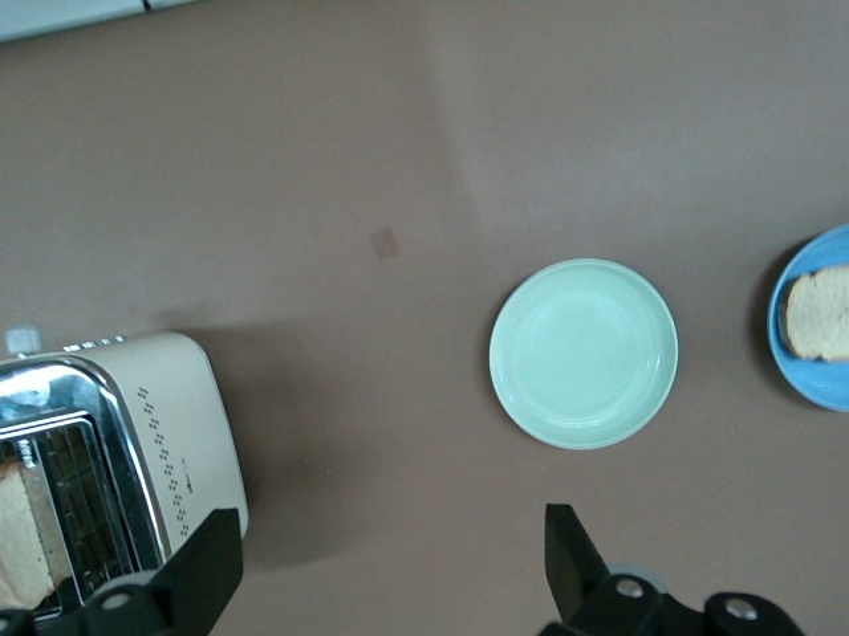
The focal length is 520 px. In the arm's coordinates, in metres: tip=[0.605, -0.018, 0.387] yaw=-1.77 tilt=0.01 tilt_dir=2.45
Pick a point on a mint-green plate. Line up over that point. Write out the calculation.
Mint-green plate: at (585, 341)
Spot straight below the gripper: (421, 346)
Error right in the image ≈ 0.177 m
Error up in the image ≈ 0.003 m
Image right, in the arm's axes = (cos(yaw), sin(yaw)) = (cos(-1.77), sin(-1.77)) = (-0.198, -0.980)
Image up, in the arm's axes = (-sin(yaw), cos(yaw)) = (0.980, -0.198)
Move = error right × image right + error up × image up = 0.177 × (-0.198, -0.980) + 0.003 × (0.980, -0.198) = (-0.032, -0.174) m
Goal = tip + move = (0.605, -0.018) + (-0.032, -0.174) = (0.573, -0.192) m
Distance to move = √((-0.032)² + (-0.174)²) = 0.177 m
Lined up before the move (within 0.02 m)? 0.177 ≥ 0.02, so no
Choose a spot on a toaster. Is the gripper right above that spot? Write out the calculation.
Toaster: at (120, 460)
Spot straight below the gripper: (421, 346)
Error right in the image ≈ -0.224 m
Error up in the image ≈ -0.054 m
Image right, in the arm's axes = (cos(yaw), sin(yaw)) = (cos(-1.77), sin(-1.77)) = (-0.198, -0.980)
Image up, in the arm's axes = (-sin(yaw), cos(yaw)) = (0.980, -0.198)
Move = error right × image right + error up × image up = -0.224 × (-0.198, -0.980) + (-0.054) × (0.980, -0.198) = (-0.009, 0.230) m
Goal = tip + move = (0.605, -0.018) + (-0.009, 0.230) = (0.596, 0.212) m
Distance to move = √((-0.009)² + 0.230²) = 0.230 m
Lined up (within 0.02 m)? 0.230 ≥ 0.02, so no
